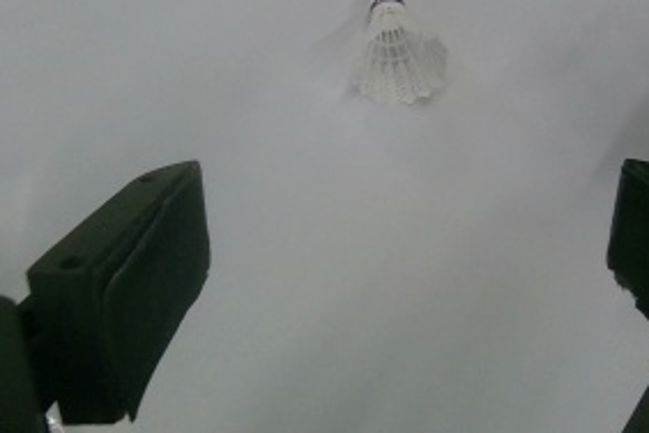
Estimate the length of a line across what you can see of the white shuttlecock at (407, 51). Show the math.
True span ~ 5.7 cm
Edges: (367, 41), (445, 62)
Span in pixels = sqrt((445 - 367)**2 + (62 - 41)**2) = 81 px
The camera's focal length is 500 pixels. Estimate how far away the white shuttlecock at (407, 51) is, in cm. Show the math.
Distance from the camera = focal length * true span / span in pixels = 500 * 5.7 / 81 = 35.2 cm
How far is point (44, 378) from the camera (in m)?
0.062
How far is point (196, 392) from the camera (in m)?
0.249
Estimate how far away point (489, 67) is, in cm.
37.3
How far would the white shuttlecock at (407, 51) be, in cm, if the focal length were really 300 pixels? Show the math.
Distance from the camera = focal length * true span / span in pixels = 300 * 5.7 / 81 = 21.1 cm
